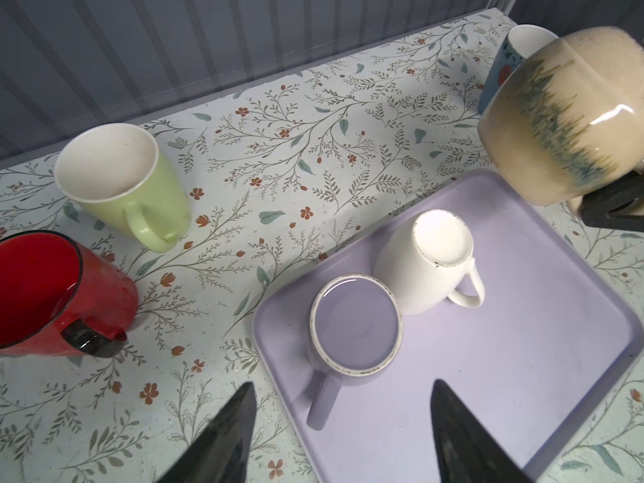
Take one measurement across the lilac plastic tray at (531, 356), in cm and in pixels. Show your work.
True size ≈ 38.5 cm
Edges: (304, 447), (592, 269)
Size in the image = √((592 − 304)² + (447 − 269)²) = 339 px
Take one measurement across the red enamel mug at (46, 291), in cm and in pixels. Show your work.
True size ≈ 9.3 cm
Edges: (45, 354), (48, 231)
Size in the image = √((48 − 45)² + (354 − 231)²) = 123 px
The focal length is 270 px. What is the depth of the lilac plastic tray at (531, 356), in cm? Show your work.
Distance = focal length × true size / size in the image = 270 × 38.5 / 339 = 30.7 cm
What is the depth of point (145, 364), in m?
0.27
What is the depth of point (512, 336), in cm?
30.3
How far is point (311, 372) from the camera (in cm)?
27.3
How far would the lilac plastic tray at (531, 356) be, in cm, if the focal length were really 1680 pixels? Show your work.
Distance = focal length × true size / size in the image = 1680 × 38.5 / 339 = 190.8 cm
